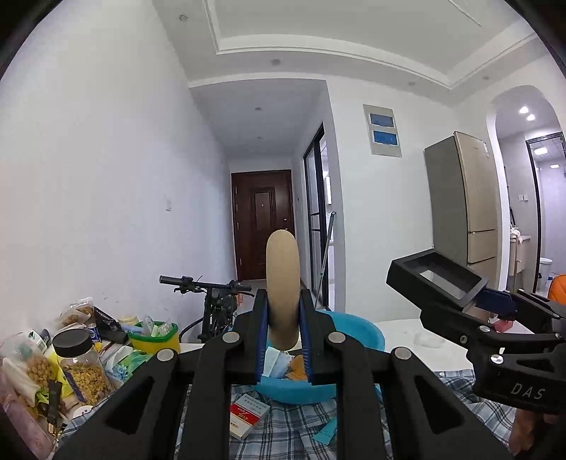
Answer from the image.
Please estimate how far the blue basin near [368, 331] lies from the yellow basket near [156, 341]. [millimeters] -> 508 millimeters
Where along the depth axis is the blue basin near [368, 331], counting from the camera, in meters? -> 0.44 meters
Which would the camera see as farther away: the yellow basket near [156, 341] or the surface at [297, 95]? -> the surface at [297, 95]
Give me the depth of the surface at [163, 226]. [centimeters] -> 124 centimeters
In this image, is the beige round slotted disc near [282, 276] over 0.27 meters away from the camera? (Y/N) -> N
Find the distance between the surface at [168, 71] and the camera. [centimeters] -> 103 centimeters
